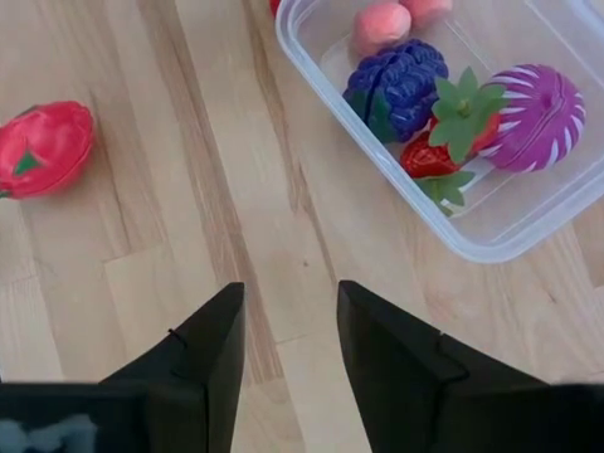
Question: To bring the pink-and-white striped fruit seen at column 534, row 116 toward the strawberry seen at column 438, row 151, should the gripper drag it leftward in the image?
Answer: yes

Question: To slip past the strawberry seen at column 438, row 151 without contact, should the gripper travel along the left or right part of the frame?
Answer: left

